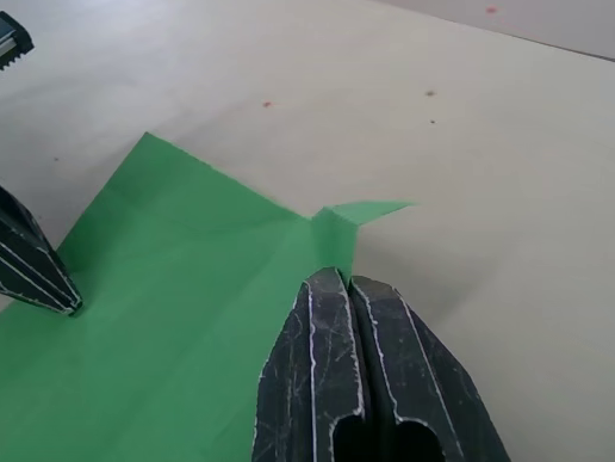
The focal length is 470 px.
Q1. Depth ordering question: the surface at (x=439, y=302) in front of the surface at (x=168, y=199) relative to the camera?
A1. Yes

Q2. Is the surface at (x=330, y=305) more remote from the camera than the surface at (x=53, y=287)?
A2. No

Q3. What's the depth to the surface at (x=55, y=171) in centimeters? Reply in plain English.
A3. Its depth is about 21.4 centimeters.

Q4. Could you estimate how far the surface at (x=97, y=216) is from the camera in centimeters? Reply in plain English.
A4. Roughly 18.2 centimeters.

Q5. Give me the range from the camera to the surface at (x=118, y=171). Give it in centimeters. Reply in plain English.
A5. Its depth is about 19.9 centimeters.

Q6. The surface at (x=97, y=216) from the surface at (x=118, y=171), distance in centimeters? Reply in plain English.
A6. Close to 2.6 centimeters.

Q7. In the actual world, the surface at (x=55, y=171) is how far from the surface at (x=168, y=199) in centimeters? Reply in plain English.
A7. The distance is about 7.2 centimeters.

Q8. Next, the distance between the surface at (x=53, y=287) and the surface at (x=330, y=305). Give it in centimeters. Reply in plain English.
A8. roughly 11.0 centimeters

